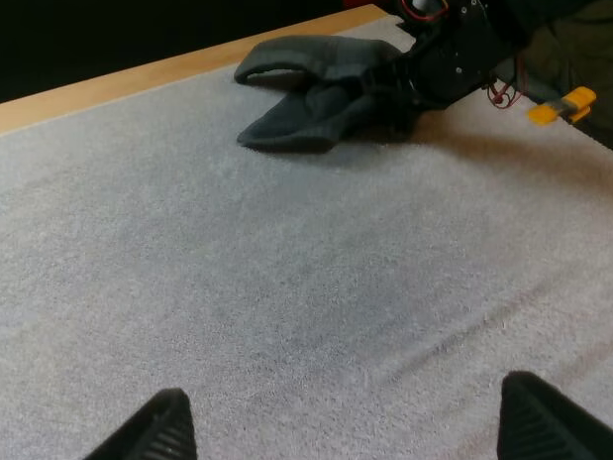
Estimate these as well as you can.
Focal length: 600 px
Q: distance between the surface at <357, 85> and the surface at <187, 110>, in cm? About 20 cm.
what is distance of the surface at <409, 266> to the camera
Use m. Roughly 0.56 m.
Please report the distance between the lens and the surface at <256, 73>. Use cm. 76 cm from the camera.
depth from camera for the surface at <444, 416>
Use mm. Depth: 461 mm.
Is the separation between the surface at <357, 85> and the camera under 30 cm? No
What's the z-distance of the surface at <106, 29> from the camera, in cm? Looks like 80 cm.
